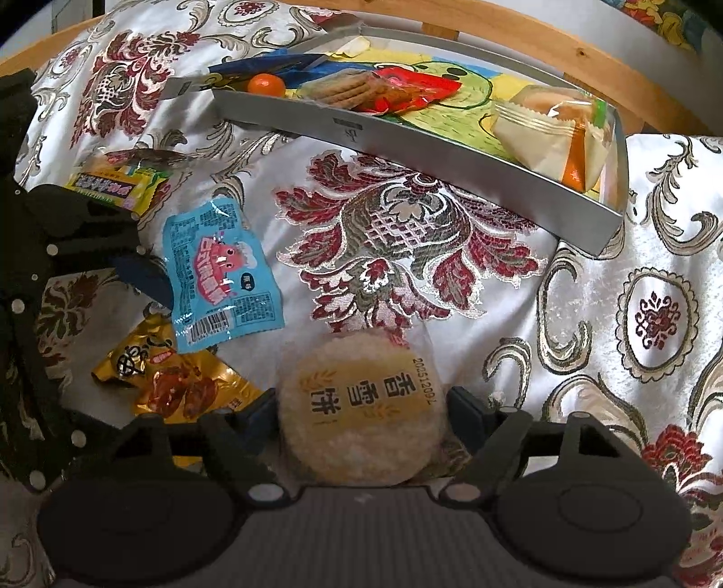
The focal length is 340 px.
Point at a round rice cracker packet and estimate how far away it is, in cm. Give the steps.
Pixel: (362, 415)
Edges: (279, 408), (445, 408)
Apparent size = 445 - 279 = 166 px
Physical size ~ 6.5 cm
Distance from the camera = focal length * physical size / apparent size = 340 * 6.5 / 166 = 13.3 cm
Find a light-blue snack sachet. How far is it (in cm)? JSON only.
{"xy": [227, 295], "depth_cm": 17.4}
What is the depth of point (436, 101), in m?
0.256
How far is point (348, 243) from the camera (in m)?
0.190
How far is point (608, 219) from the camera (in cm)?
14.3
